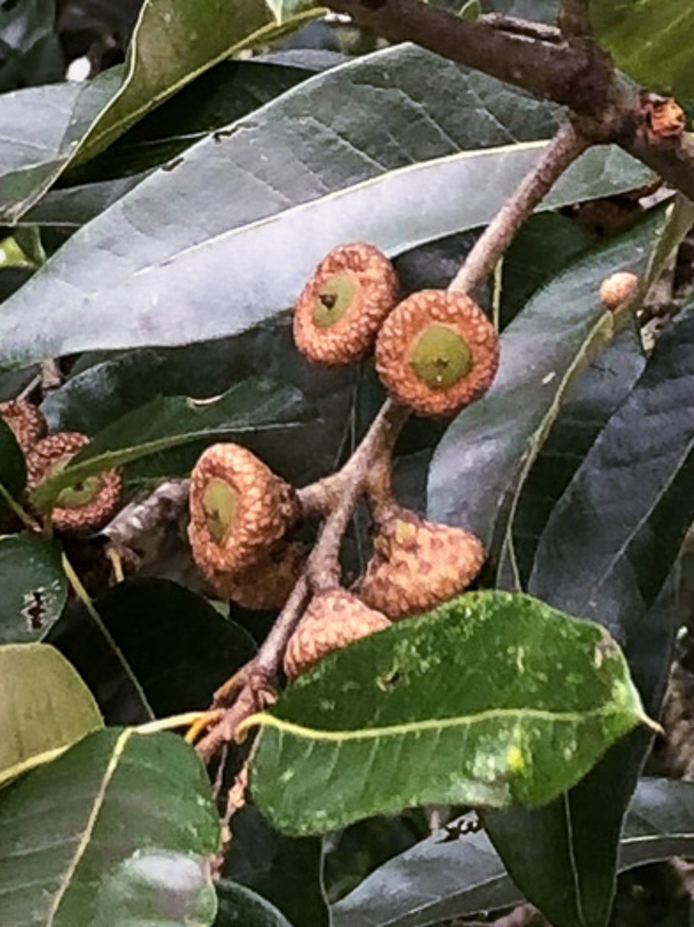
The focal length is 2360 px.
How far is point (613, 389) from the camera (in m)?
0.365
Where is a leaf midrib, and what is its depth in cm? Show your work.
Pixel: (437, 723)
Opposite edges: (242, 726), (638, 712)
Apparent span = √((638 − 242)² + (726 − 712)²) = 396 px
Real span ≈ 4.7 cm
Distance from the camera = focal length × real span / apparent span = 2360 × 4.7 / 396 = 28.0 cm
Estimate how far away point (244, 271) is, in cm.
34.4
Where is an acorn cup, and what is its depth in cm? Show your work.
Pixel: (235, 511)
Opposite edges: (225, 587), (244, 447)
Apparent span = √((244 − 225)² + (587 − 447)²) = 141 px
Real span ≈ 1.8 cm
Distance from the camera = focal length × real span / apparent span = 2360 × 1.8 / 141 = 30.1 cm
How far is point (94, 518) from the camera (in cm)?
37.8
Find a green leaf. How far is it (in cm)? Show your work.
Pixel: (444, 715)
Opposite edges: (253, 768), (624, 666)
Apparent span = √((624 − 253)² + (768 − 666)²) = 385 px
Real span ≈ 4.2 cm
Distance from the camera = focal length × real span / apparent span = 2360 × 4.2 / 385 = 25.7 cm
